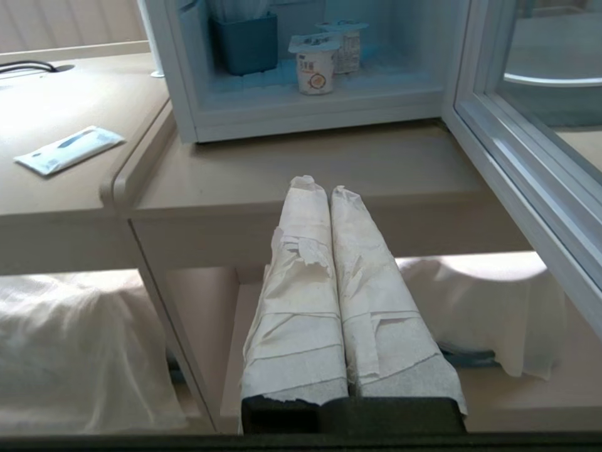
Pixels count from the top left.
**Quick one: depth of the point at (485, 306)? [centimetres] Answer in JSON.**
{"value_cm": 69.4}

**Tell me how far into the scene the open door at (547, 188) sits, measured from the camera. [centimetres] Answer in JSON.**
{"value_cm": 32.6}

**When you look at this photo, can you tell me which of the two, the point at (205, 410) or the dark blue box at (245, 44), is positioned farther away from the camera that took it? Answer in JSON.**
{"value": "point at (205, 410)"}

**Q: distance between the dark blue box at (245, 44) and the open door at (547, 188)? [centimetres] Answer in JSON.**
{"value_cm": 44.2}

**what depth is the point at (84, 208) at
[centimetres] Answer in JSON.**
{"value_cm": 45.4}

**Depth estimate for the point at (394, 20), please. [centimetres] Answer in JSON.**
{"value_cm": 63.9}

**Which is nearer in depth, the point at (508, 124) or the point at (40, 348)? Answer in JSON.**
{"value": "point at (508, 124)"}

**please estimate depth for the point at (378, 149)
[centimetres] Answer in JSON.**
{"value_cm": 51.8}

